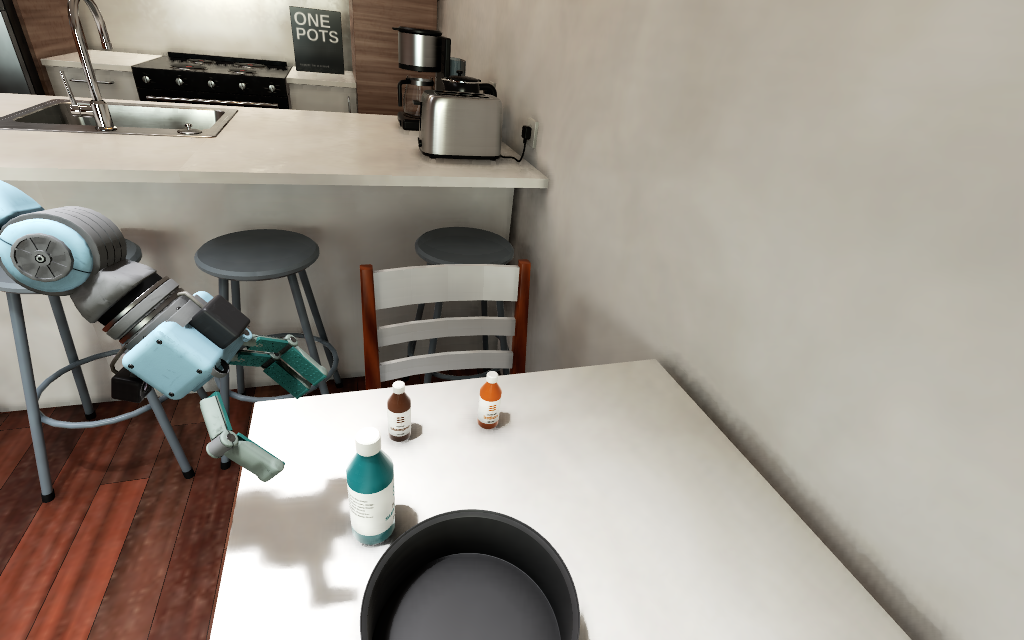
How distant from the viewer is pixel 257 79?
2.844 metres

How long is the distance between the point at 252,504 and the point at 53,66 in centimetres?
325.7

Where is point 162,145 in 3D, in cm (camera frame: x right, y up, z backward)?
(-100.9, 50.4, -141.9)

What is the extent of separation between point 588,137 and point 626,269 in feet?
1.273

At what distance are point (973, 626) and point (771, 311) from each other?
425 mm

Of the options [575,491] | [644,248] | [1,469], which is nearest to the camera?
[575,491]

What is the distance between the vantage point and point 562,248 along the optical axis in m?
1.487

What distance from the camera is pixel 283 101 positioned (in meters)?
2.934

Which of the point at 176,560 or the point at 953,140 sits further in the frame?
the point at 176,560

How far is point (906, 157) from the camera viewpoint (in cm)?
56.4

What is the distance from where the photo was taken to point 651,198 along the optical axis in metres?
1.038

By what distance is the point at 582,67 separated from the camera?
1.288 metres

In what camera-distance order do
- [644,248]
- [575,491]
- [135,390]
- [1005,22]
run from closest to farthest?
[135,390]
[1005,22]
[575,491]
[644,248]

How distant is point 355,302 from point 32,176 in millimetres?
934

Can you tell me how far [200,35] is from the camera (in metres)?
3.176

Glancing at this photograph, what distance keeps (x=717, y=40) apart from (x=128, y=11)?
375.5 cm

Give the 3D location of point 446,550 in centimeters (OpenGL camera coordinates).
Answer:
(-7.8, -27.5, -58.7)

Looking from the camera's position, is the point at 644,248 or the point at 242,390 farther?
the point at 242,390

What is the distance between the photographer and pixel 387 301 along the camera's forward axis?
115.6 cm

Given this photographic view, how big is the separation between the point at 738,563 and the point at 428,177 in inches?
47.61

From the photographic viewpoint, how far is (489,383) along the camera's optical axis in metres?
0.748

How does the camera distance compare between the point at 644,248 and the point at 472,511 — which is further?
the point at 644,248

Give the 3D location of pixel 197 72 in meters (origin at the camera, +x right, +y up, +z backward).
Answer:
(-1.758, 1.383, -2.746)
